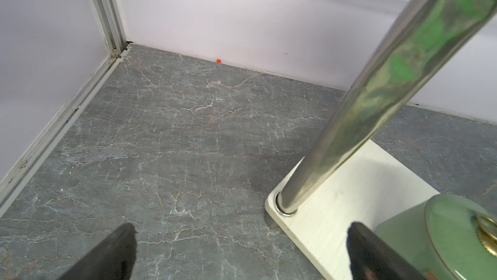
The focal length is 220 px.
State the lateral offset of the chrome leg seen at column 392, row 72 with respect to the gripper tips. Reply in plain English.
The left/right gap between the gripper fingers and the chrome leg seen at column 392, row 72 measures 8.0 cm right.
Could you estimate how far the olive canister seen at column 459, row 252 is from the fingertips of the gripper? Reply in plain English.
From the fingertips, the distance to the olive canister seen at column 459, row 252 comes to 19.7 cm.
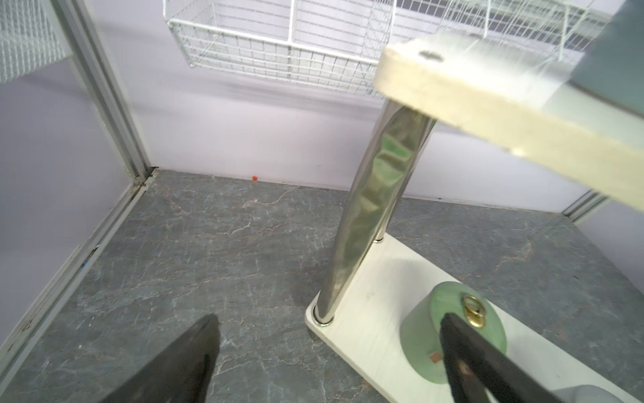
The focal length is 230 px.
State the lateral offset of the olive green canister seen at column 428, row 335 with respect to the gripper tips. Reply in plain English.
The left/right gap between the gripper fingers and the olive green canister seen at column 428, row 335 measures 10.9 cm right.
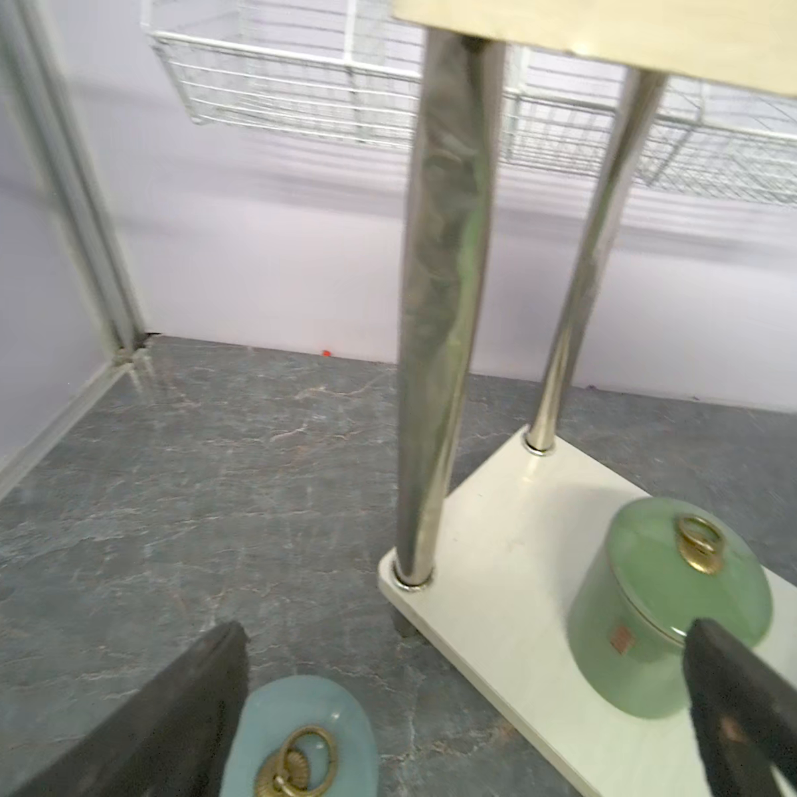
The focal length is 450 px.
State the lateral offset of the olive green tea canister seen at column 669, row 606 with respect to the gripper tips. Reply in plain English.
The left/right gap between the gripper fingers and the olive green tea canister seen at column 669, row 606 measures 9.7 cm right.
